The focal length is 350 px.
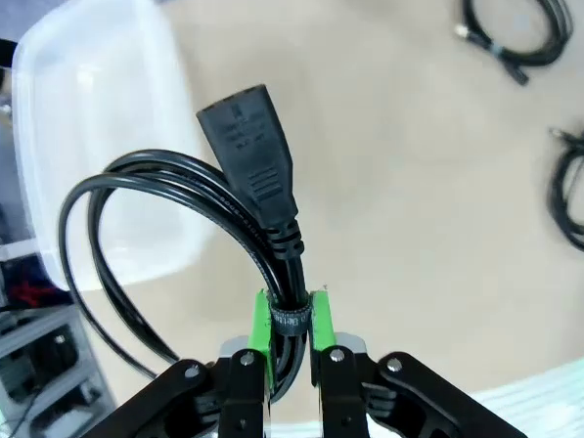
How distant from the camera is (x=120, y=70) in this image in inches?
16.22

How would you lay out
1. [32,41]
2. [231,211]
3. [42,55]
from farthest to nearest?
[42,55] > [32,41] > [231,211]

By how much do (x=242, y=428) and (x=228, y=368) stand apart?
26mm

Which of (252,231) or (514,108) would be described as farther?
(514,108)

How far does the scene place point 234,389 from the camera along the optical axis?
0.295 feet

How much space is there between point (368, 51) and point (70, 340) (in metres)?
1.665

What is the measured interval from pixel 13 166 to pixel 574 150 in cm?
225.3

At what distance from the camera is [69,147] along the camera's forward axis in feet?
1.376

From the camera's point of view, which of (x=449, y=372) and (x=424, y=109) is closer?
(x=424, y=109)

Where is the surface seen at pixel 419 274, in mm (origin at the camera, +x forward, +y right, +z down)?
(391, 148, 64)

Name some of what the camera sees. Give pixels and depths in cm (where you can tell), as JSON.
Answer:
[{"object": "coiled power cord", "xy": [149, 170]}, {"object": "plug", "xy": [247, 141], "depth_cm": 10.3}]

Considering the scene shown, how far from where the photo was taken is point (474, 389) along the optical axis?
15.53 inches

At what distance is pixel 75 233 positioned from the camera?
400 mm

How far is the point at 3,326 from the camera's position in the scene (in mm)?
1360

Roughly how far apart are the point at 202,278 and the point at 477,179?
35.4 cm

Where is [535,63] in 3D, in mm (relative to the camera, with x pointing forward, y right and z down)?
(322, 289, -187)

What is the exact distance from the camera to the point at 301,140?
0.395m

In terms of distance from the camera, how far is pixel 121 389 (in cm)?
48.8
